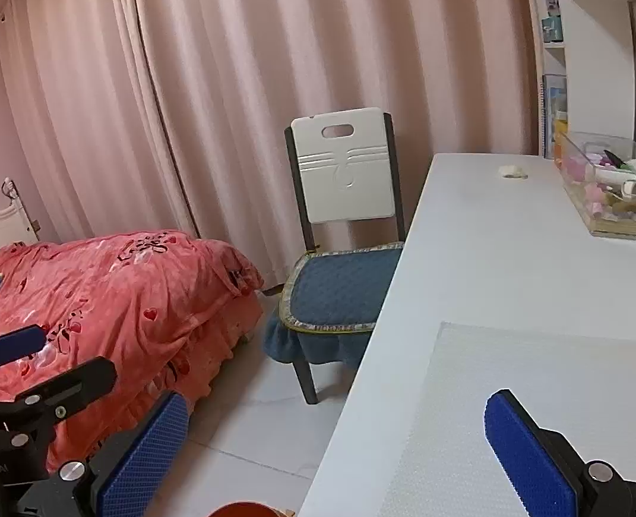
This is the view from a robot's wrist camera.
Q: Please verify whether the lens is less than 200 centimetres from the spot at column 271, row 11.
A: yes
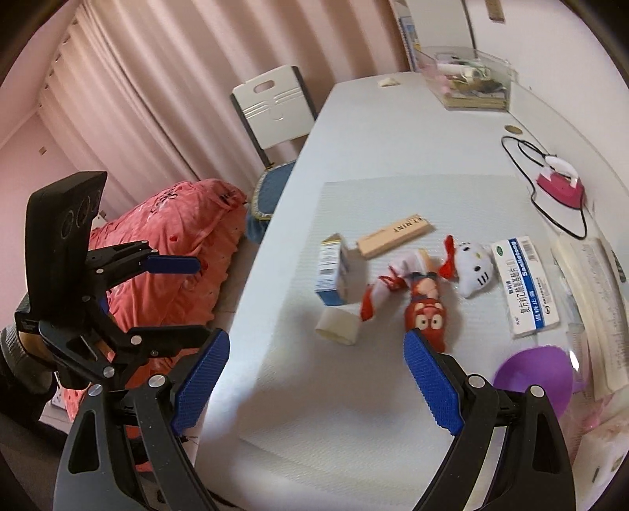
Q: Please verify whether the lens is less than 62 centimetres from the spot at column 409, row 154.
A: yes
